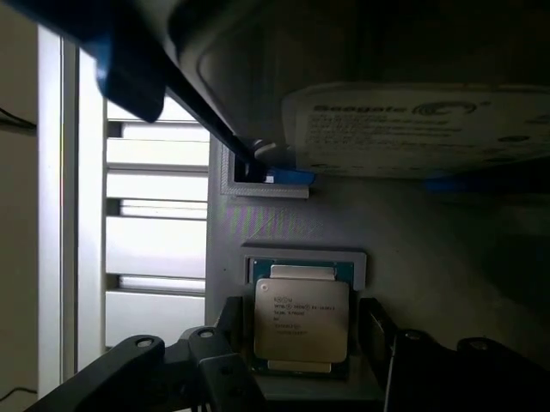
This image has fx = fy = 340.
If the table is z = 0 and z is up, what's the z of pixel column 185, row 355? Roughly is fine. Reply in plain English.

Relative to the table, the height of pixel column 185, row 355 is 0.07 metres.

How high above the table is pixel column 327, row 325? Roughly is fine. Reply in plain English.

Pixel column 327, row 325 is 0.02 metres above the table.

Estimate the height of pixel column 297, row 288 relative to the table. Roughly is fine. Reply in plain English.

Pixel column 297, row 288 is 0.02 metres above the table.

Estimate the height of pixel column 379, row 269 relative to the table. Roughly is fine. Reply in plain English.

Pixel column 379, row 269 is 0.00 metres above the table.

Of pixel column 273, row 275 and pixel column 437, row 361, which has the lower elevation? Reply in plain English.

Of pixel column 273, row 275 and pixel column 437, row 361, pixel column 273, row 275 is lower.

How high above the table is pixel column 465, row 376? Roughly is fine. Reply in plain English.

Relative to the table, the height of pixel column 465, row 376 is 0.07 metres.

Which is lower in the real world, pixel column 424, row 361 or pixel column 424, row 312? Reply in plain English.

The one that's lower is pixel column 424, row 312.

